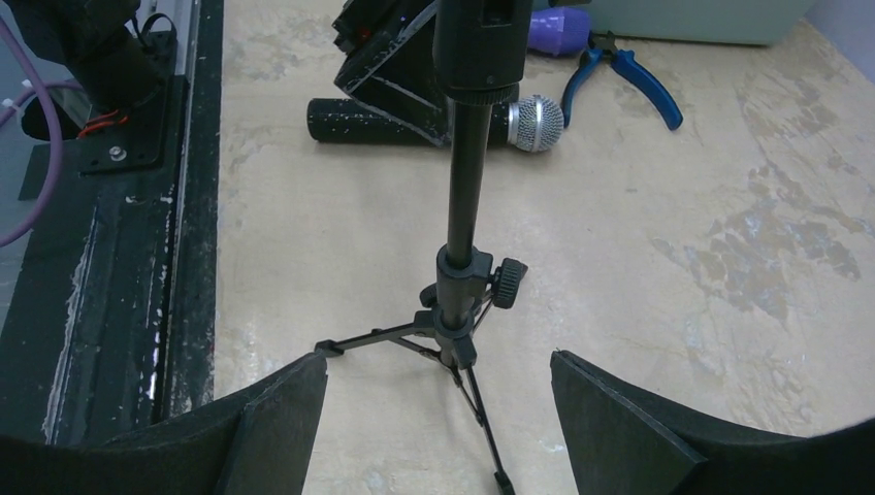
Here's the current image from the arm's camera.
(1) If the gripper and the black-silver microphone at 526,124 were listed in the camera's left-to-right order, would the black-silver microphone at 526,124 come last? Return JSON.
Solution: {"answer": "yes"}
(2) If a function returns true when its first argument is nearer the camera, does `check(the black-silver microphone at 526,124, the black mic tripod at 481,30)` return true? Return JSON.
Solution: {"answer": "no"}
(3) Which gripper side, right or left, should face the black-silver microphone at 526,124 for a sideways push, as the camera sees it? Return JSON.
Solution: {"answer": "right"}
